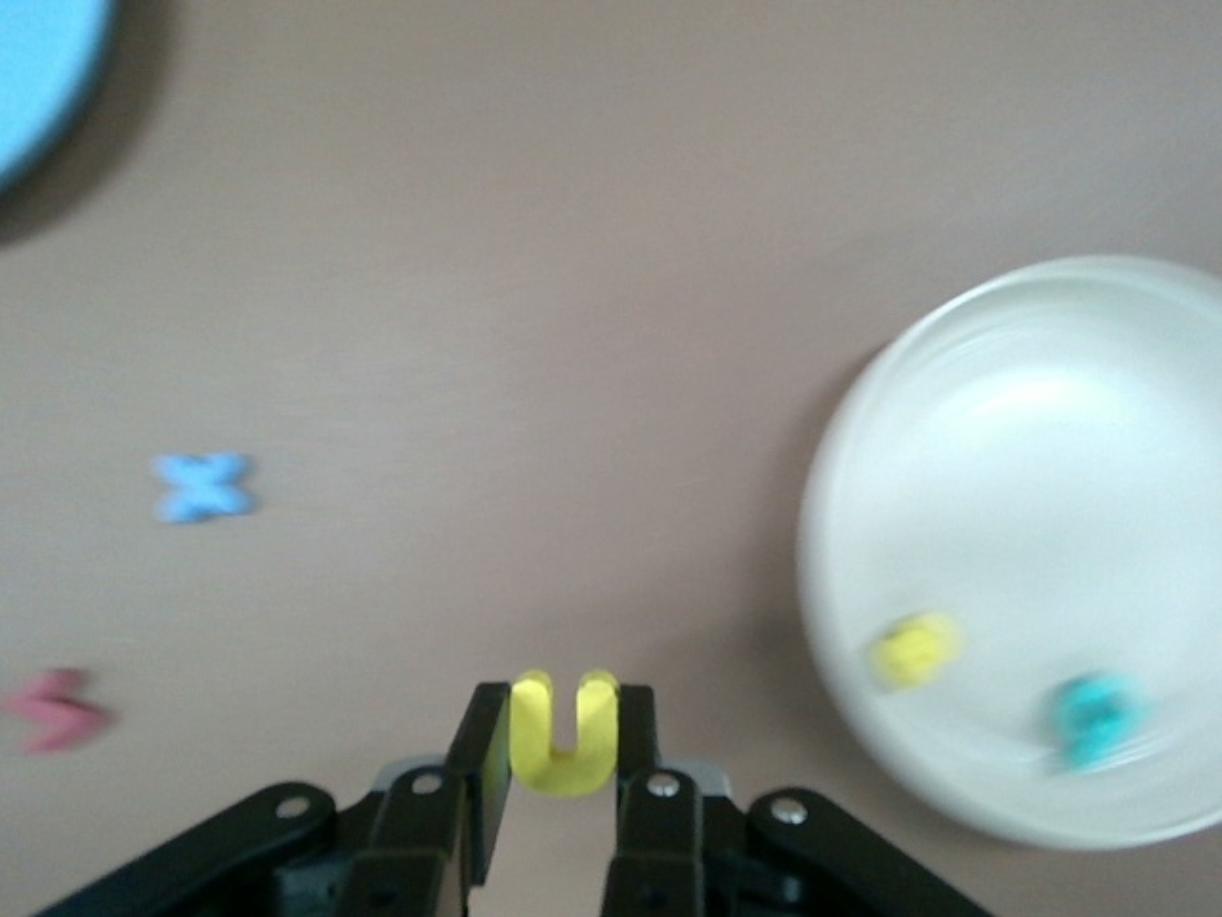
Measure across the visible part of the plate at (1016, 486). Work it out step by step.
Real size ≈ 19.5 cm
Edge pixels: (1010, 274), (1010, 837)
Size in pixels = 837 - 274 = 563 px
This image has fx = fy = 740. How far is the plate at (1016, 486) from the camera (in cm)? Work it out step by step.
Distance = focal length * real size / size in pixels = 740 * 19.5 / 563 = 25.6 cm
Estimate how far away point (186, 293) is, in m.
0.272
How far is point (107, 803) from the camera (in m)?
0.262
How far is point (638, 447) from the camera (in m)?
0.273
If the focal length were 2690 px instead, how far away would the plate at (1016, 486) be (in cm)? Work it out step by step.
Distance = focal length * real size / size in pixels = 2690 * 19.5 / 563 = 93.2 cm
